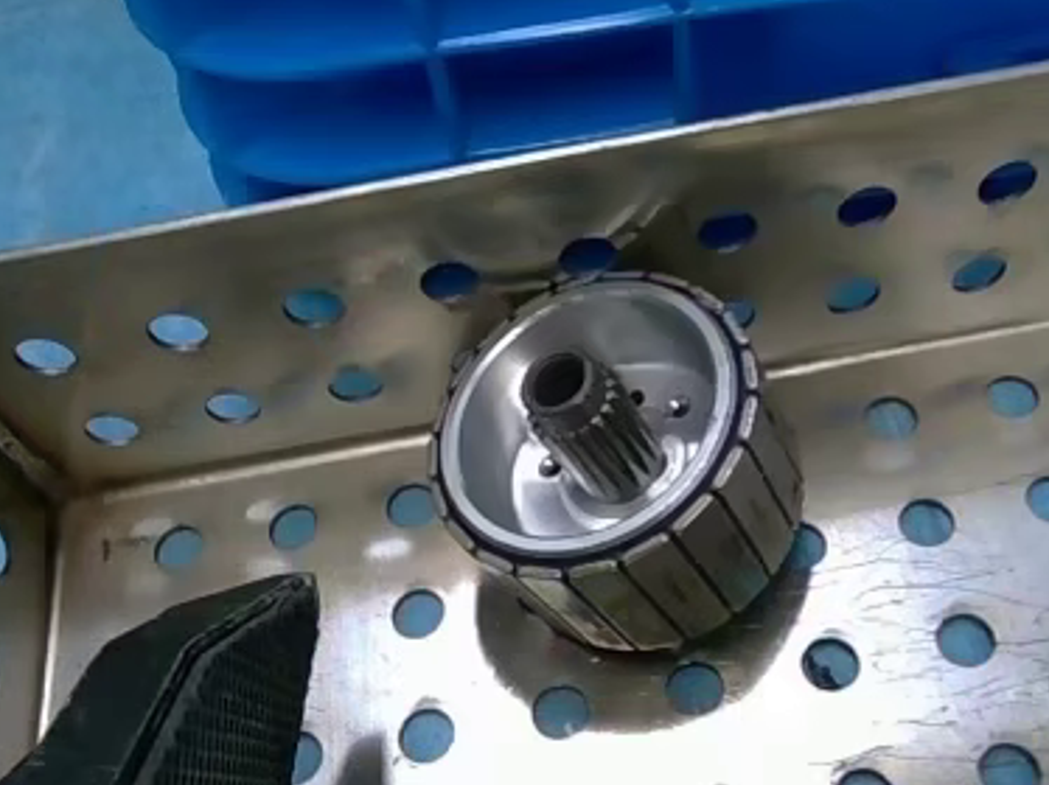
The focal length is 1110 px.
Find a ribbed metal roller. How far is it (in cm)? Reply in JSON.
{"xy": [612, 463], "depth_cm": 9.9}
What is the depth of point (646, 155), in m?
0.103
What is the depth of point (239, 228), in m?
0.103
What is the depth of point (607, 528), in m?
0.100
